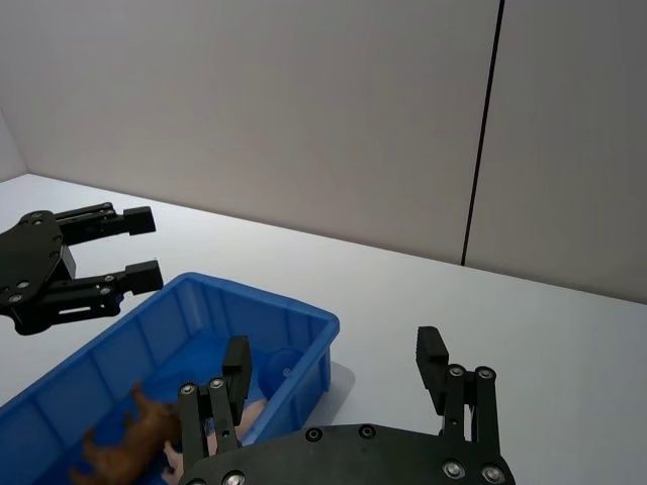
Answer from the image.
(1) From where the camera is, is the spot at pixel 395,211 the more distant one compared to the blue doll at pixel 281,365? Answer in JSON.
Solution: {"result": true}
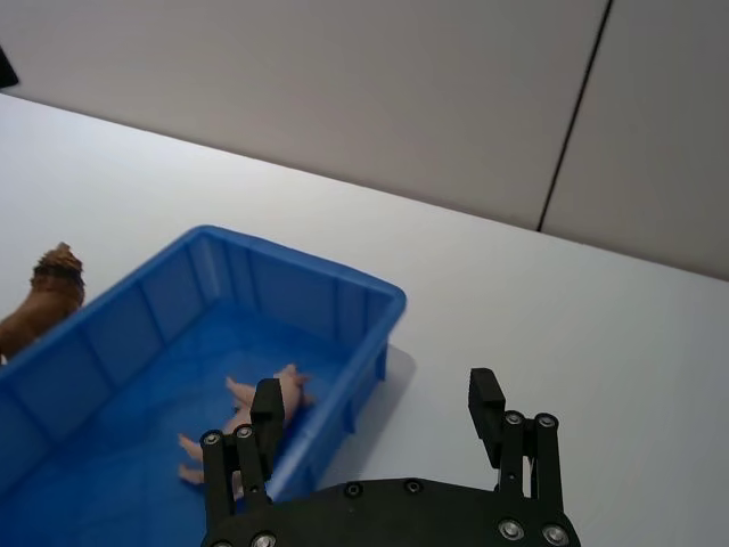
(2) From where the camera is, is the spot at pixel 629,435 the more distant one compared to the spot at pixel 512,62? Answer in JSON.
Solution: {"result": false}
